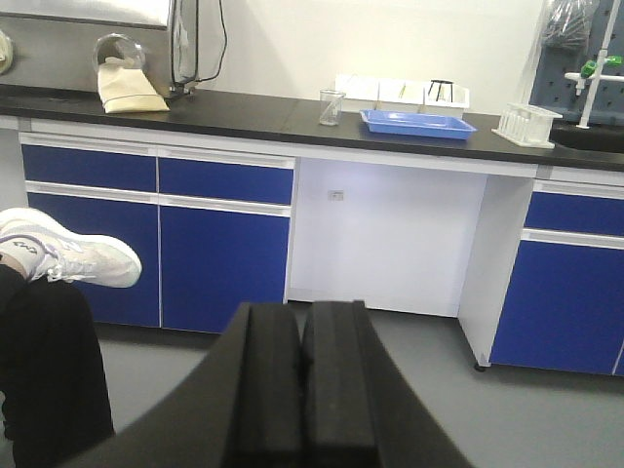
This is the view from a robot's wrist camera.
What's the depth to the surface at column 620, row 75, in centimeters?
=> That's 183.1 centimeters.
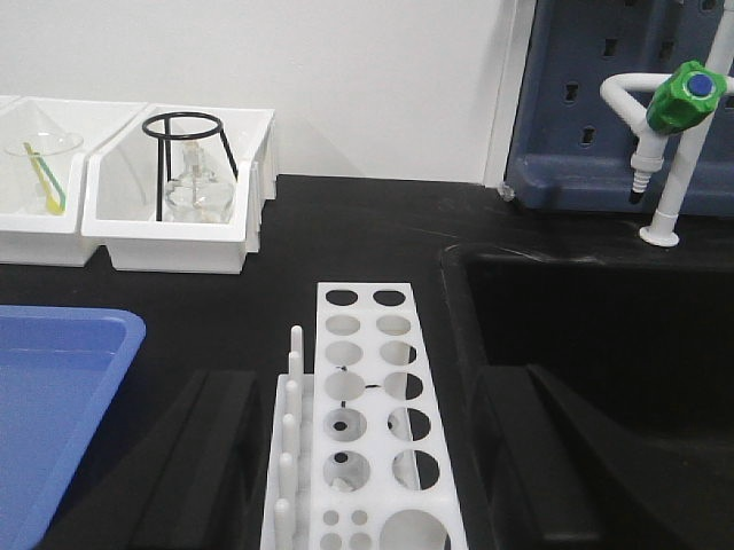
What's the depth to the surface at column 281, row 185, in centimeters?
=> That's 78.6 centimeters.
